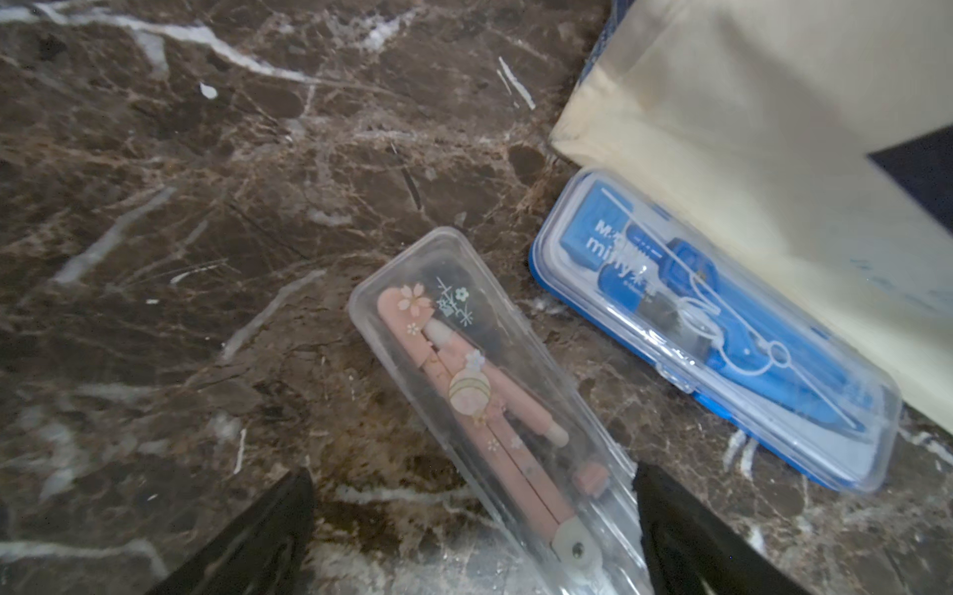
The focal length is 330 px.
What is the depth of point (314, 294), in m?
0.12
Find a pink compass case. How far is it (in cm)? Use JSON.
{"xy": [405, 321], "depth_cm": 10.4}
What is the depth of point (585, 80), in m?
0.13
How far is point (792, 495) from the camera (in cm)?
13.6
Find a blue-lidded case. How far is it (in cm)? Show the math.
Location: (729, 341)
Edge pixels: (682, 390), (762, 283)
Apparent size = √((762 - 682)² + (390 - 283)²) = 134 px
True size ≈ 5.3 cm
Depth = focal length · true size / apparent size = 330 · 5.3 / 134 = 13.1 cm
